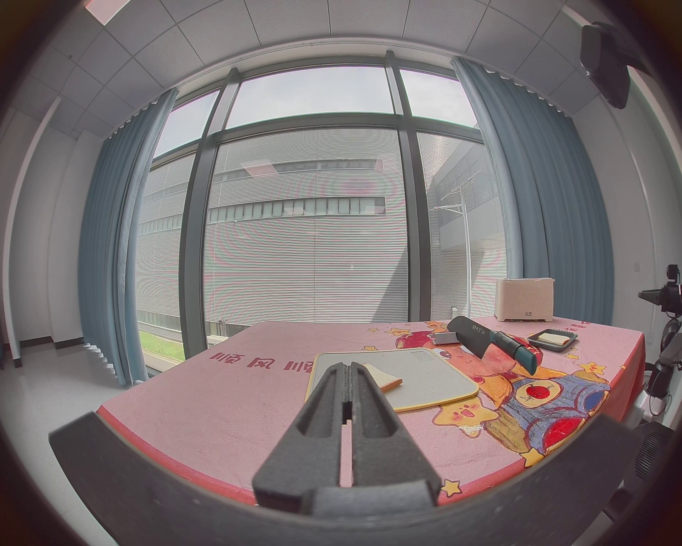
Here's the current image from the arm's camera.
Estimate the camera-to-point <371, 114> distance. 101.7 cm
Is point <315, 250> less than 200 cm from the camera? yep
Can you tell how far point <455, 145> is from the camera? 101.0 cm
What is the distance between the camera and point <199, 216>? 110.1 cm
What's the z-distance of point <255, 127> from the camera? 106.7 cm
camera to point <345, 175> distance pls 108.1 cm
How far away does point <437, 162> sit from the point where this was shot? 101.7 cm
